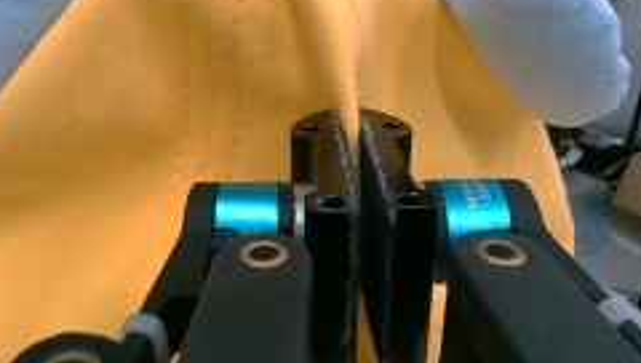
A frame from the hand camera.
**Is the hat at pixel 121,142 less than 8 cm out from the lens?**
no

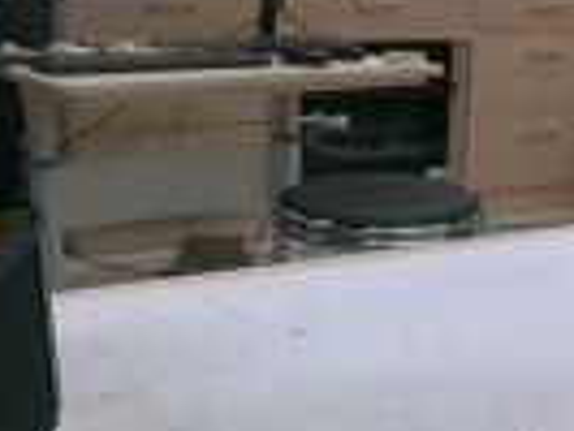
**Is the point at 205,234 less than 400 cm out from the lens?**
yes

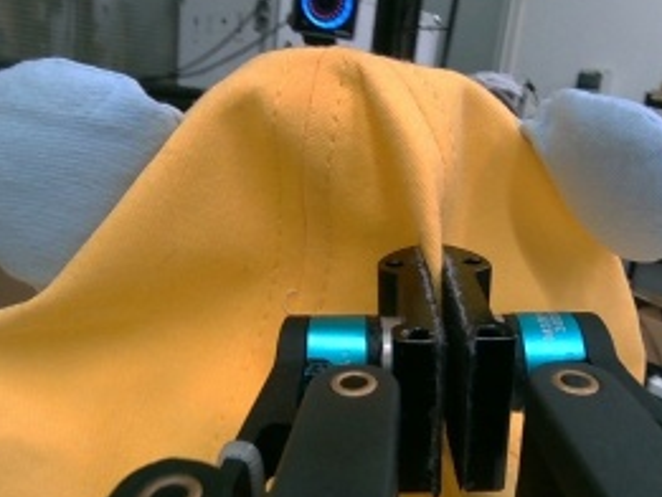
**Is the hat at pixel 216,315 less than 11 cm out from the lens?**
no

